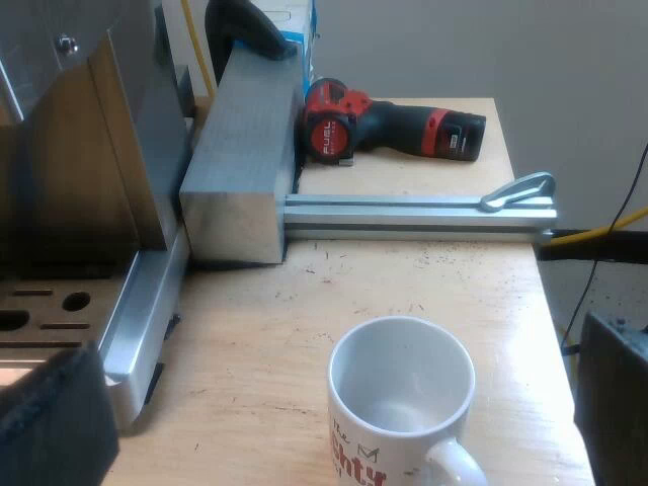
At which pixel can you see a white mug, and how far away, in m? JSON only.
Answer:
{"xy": [402, 391], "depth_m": 0.428}

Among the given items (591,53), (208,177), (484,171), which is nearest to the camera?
(208,177)

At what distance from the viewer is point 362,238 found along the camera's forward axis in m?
0.578

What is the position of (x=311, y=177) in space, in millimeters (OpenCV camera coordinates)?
(-23, -82, 658)

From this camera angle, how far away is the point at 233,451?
1.375 ft

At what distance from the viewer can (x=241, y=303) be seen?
0.523 meters

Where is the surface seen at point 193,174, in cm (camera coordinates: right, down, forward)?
(-11.7, -6.7, 52.2)

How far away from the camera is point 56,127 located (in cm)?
41.7

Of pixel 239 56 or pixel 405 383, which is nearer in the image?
pixel 405 383

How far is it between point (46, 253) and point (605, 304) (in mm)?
1450

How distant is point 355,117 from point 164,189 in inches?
9.69

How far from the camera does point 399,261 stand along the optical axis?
0.556 meters

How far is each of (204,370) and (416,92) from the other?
990 mm

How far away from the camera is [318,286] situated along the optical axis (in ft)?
1.756

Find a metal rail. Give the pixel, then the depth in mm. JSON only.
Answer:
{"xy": [415, 214], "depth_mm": 561}

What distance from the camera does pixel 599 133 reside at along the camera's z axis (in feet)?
4.453

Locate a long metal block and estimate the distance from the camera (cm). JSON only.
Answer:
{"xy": [238, 172], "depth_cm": 52.4}

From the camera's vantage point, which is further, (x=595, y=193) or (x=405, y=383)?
(x=595, y=193)

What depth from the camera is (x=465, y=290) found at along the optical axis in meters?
0.527

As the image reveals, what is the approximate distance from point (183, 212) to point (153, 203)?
0.179 feet
